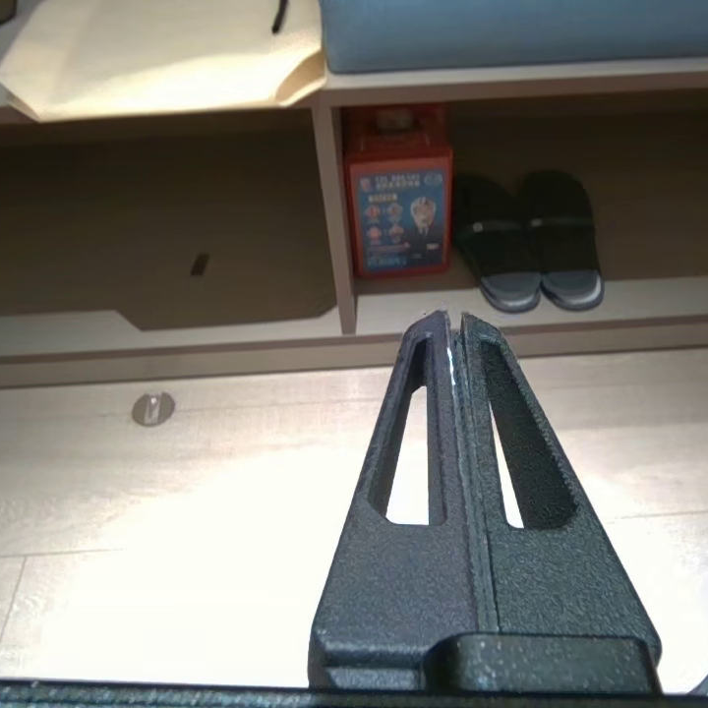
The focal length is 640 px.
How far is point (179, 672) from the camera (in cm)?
66.4
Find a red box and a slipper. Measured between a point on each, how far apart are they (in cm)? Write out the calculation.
Red box: at (396, 134), depth ~ 81.0 cm
Slipper: at (554, 198), depth ~ 96.9 cm
Difference in the image plane ~ 24.2 cm
Depth difference = 96.9 - 81.0 = 15.9 cm
Total distance = sqrt(difference in the image plane**2 + depth difference**2) = sqrt(24.2**2 + 15.9**2) = 29.0 cm
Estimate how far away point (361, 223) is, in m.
0.85
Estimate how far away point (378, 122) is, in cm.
82.1
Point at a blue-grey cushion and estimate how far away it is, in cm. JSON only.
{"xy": [387, 35], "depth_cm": 58.5}
